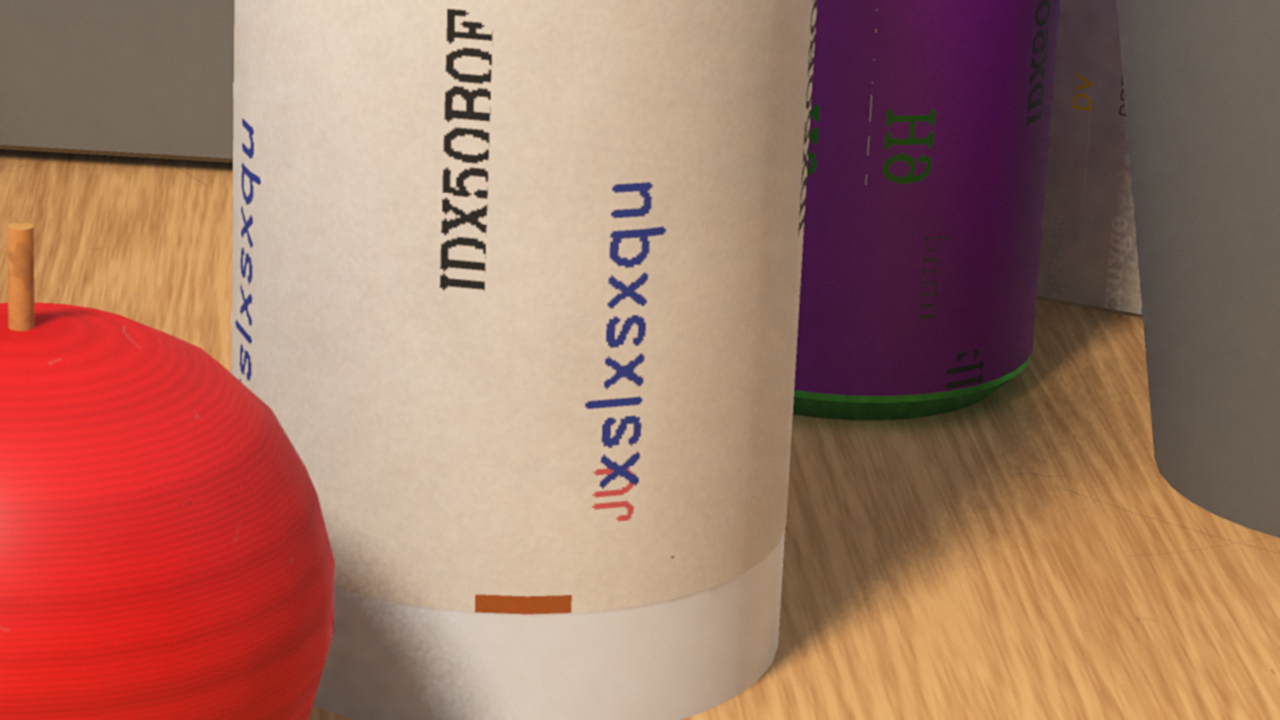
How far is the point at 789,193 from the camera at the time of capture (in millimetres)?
420

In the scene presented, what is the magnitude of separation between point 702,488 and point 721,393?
0.035 ft

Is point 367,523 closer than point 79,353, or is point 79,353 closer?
point 79,353

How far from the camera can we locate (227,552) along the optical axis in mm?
360

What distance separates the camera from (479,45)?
0.40 meters

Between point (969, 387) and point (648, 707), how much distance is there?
0.371 ft

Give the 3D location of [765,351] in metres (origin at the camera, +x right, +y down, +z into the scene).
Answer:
(0.014, -0.001, 0.422)

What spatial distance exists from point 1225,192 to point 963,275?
5.2 centimetres

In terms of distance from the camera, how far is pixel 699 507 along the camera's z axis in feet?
1.38

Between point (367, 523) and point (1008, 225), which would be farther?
point (1008, 225)

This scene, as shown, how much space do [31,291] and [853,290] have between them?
0.17 meters

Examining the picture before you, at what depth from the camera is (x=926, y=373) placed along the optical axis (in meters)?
0.52

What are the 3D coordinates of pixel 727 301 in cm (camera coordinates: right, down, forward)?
(0.9, -0.6, 41.4)

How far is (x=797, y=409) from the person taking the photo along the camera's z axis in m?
0.52

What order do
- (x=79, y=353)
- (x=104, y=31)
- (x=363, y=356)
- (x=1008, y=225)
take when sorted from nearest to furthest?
(x=79, y=353), (x=363, y=356), (x=1008, y=225), (x=104, y=31)

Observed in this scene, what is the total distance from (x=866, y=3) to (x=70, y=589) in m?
0.18

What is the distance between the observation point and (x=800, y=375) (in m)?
0.52

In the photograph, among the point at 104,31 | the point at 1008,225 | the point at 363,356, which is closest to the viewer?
the point at 363,356

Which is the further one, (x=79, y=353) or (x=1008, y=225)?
(x=1008, y=225)

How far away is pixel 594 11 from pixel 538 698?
77 millimetres

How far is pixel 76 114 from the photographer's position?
2.026 feet

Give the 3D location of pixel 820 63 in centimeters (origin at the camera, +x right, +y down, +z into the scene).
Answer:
(2.4, -3.9, 50.3)

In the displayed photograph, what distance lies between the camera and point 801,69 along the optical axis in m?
0.42
